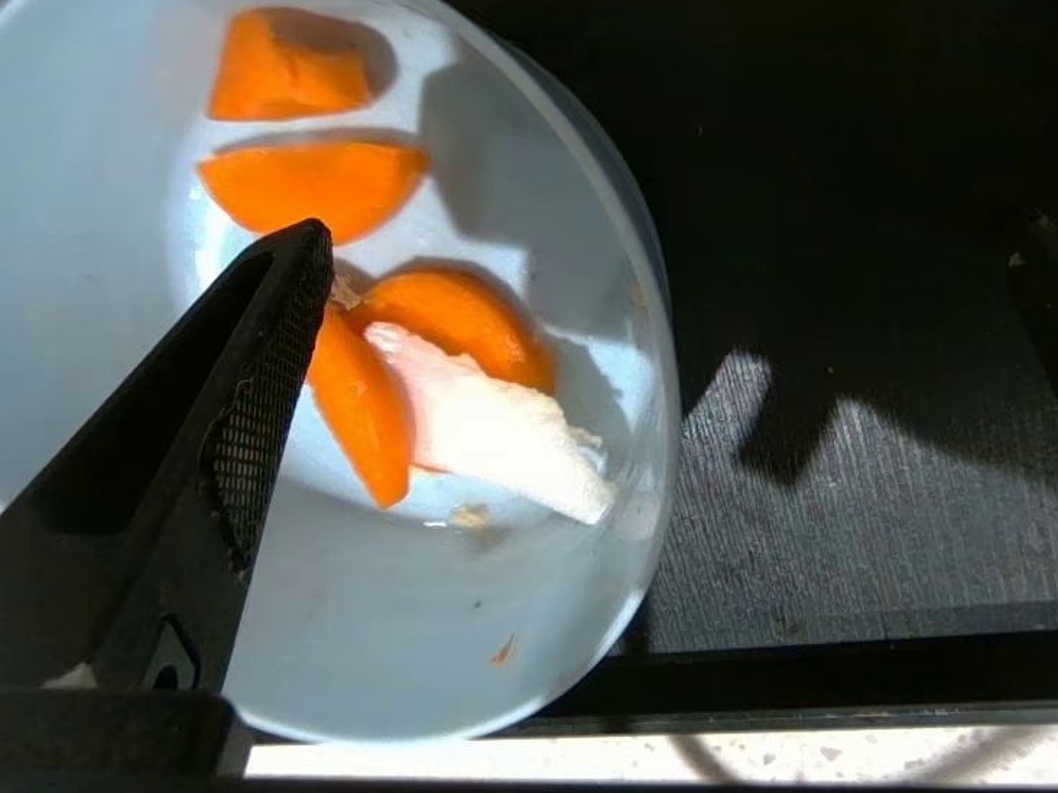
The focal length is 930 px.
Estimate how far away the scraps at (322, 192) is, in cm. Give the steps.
True size: about 3.3 cm
Endpoints: (207, 192), (414, 192)
Size in pixels = 414 - 207 = 207 px
Depth = focal length * true size / size in pixels = 930 * 3.3 / 207 = 14.8 cm
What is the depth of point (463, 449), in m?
0.15
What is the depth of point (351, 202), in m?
0.15
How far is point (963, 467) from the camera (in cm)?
15.7
